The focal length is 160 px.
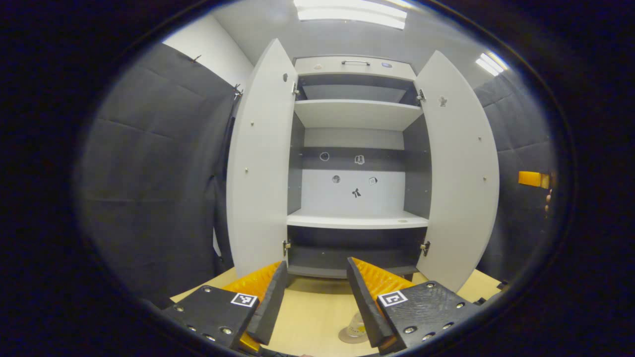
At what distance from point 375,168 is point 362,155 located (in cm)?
9.8

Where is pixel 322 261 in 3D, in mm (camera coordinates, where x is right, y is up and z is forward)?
(21, -367, 567)

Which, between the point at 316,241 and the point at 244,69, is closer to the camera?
the point at 316,241

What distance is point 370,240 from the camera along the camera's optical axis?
2.311 ft

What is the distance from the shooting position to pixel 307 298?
0.438 metres

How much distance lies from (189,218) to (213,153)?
528 millimetres

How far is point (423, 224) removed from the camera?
424mm

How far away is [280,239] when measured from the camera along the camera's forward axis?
429 mm

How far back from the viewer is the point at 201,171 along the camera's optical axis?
833 millimetres

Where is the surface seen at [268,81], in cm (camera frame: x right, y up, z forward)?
(-11.7, 27.2, 29.5)

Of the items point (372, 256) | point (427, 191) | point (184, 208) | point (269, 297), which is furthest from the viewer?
point (184, 208)

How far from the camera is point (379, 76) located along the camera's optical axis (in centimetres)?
47.1

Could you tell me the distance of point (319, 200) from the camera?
0.780m

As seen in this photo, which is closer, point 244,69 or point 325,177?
point 325,177

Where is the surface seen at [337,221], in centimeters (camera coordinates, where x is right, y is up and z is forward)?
(6.8, -15.2, 51.4)

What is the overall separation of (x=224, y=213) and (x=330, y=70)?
1116 millimetres

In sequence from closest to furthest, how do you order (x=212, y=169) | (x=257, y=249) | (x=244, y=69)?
(x=257, y=249) → (x=212, y=169) → (x=244, y=69)

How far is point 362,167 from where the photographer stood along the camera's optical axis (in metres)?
0.749

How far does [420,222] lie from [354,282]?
463mm

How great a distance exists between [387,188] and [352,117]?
1.369ft

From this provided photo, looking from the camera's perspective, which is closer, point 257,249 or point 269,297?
point 269,297

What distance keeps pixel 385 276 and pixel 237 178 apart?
25.4cm

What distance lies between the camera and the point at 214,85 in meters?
0.811
